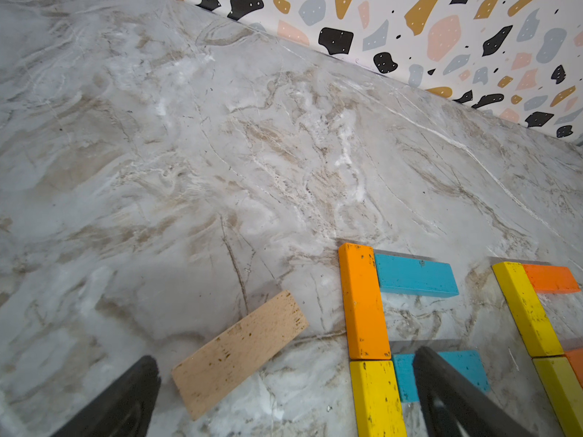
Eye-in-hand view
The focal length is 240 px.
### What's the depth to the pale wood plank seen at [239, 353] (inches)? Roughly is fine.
Depth: 6 in.

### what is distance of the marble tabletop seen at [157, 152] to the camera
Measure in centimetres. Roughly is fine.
Its depth is about 21 cm.

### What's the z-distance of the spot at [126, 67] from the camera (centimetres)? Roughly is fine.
The depth is 24 cm.

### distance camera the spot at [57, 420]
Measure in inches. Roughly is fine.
About 5 in.

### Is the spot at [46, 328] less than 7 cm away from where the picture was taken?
No

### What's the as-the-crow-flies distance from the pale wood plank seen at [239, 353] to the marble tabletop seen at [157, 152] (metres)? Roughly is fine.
Best guess: 0.17 m.

